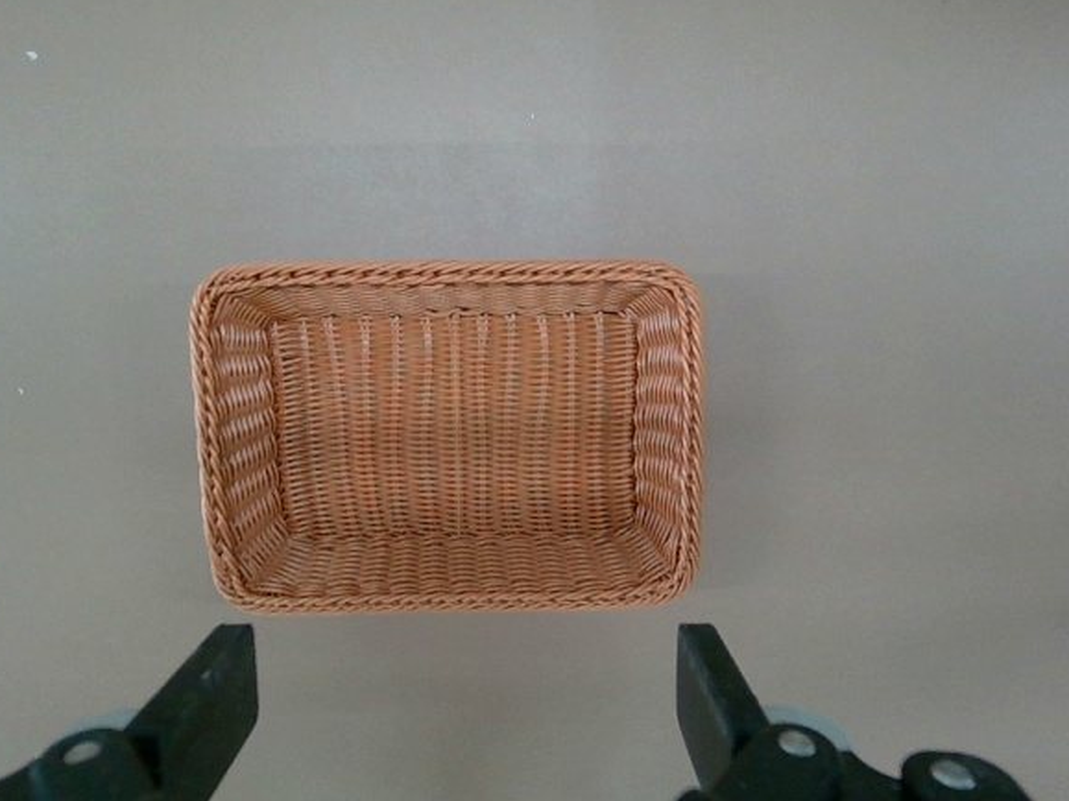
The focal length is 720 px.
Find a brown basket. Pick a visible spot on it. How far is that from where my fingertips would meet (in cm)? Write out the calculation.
Where the fingertips would meet: at (468, 640), depth ≈ 16.4 cm
Brown basket: at (453, 283), depth ≈ 47.4 cm
Forward = object depth - fingertip depth = 47.4 - 16.4 = 31.0 cm
Right of the fingertips ≈ -2.9 cm
Down from the fingertips ≈ -11.9 cm
Distance = √(forward² + right² + down²) = √(31.0² + (-2.9)² + (-11.9)²) = 33.3 cm
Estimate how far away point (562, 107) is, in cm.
51.9
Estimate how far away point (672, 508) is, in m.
0.506
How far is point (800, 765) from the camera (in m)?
0.099
